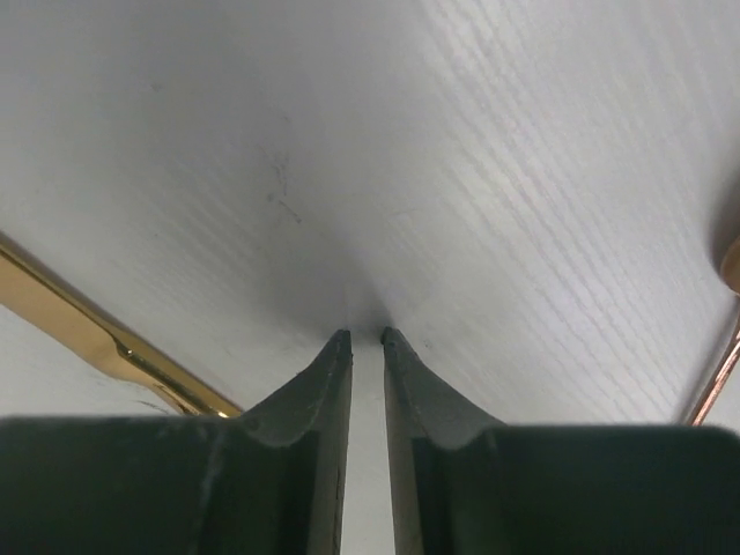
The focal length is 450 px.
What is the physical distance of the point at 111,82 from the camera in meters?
0.104

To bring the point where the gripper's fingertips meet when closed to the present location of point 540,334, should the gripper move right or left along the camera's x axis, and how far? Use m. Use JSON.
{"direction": "right", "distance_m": 0.059}

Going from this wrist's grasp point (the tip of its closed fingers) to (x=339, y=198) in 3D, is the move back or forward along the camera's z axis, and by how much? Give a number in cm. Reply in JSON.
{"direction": "back", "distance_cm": 2.7}

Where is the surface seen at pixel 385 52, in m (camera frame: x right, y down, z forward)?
(0.003, -0.053, 0.102)

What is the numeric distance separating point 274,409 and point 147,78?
81 mm

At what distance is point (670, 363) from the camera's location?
0.538 ft

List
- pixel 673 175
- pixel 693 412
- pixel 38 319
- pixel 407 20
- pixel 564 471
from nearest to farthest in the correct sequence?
pixel 564 471 < pixel 407 20 < pixel 673 175 < pixel 38 319 < pixel 693 412

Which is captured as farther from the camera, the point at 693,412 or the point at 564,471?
the point at 693,412

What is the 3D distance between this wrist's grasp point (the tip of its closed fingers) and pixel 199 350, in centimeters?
5.8

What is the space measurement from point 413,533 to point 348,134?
3.47 inches

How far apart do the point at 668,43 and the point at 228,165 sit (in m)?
0.109

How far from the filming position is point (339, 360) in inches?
4.37

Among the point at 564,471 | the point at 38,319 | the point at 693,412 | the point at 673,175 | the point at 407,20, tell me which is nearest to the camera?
the point at 564,471

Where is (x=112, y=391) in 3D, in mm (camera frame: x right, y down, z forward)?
(-95, 39, 164)

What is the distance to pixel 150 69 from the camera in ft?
0.335

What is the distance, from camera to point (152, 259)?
132mm

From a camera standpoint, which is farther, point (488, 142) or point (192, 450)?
point (488, 142)

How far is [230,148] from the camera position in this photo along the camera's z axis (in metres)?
0.113

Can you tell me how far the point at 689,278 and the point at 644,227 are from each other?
0.028 meters

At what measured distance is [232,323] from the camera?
14.7 cm

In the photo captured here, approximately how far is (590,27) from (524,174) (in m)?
0.035

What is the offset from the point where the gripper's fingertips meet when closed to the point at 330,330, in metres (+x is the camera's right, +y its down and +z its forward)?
(-0.012, -0.002, 0.000)

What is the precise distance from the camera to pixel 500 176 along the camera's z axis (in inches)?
4.72

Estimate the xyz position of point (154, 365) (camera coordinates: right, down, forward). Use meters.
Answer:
(-0.075, 0.028, 0.155)

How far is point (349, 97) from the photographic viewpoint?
0.352 ft

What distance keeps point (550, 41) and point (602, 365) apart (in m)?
0.114

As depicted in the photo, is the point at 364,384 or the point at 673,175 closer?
the point at 673,175
